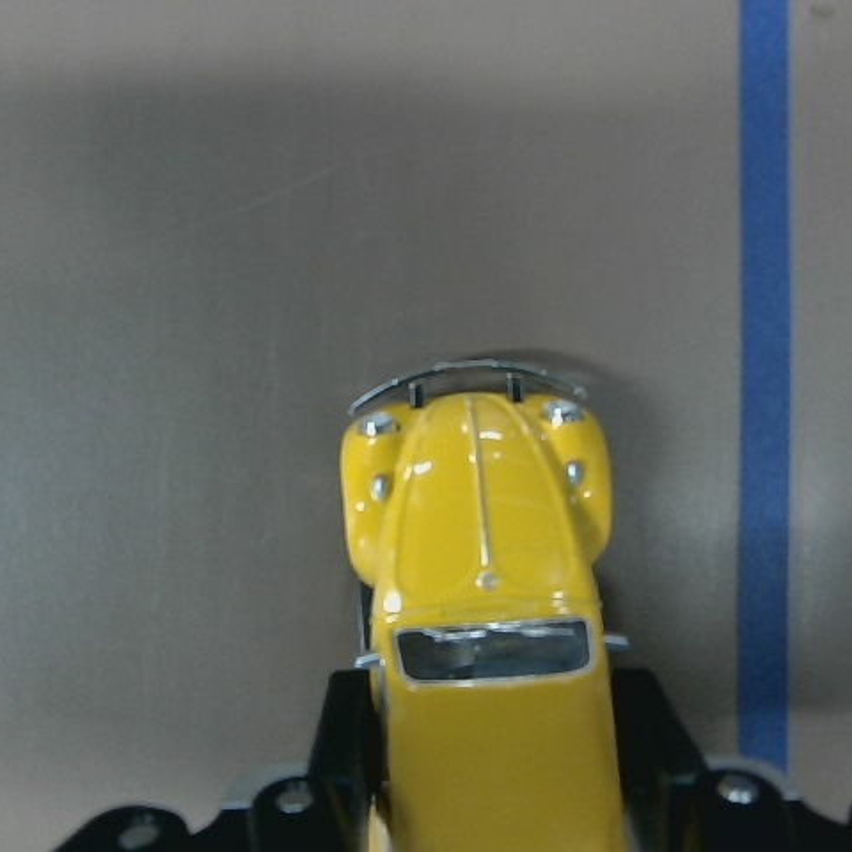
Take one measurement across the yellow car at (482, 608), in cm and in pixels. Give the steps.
Actual span ≈ 3.7 cm
Opposite edges: (368, 613), (599, 603)
Span in pixels = √((599 - 368)² + (613 - 603)²) = 231 px
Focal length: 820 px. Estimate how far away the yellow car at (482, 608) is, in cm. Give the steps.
Depth = focal length × actual span / span in pixels = 820 × 3.7 / 231 = 13.1 cm
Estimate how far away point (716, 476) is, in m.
0.17
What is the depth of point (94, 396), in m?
0.16
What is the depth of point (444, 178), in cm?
16.3
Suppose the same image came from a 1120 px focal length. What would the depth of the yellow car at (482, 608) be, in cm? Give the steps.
Depth = focal length × actual span / span in pixels = 1120 × 3.7 / 231 = 17.9 cm
